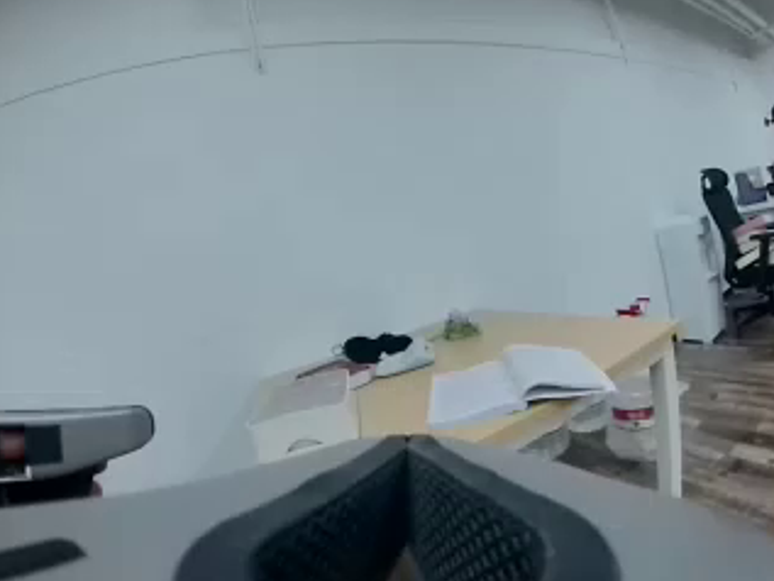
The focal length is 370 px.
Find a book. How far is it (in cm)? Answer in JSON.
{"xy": [531, 374], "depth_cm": 66.1}
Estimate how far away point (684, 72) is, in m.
2.861
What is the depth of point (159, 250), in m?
1.241
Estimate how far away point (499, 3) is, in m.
2.017
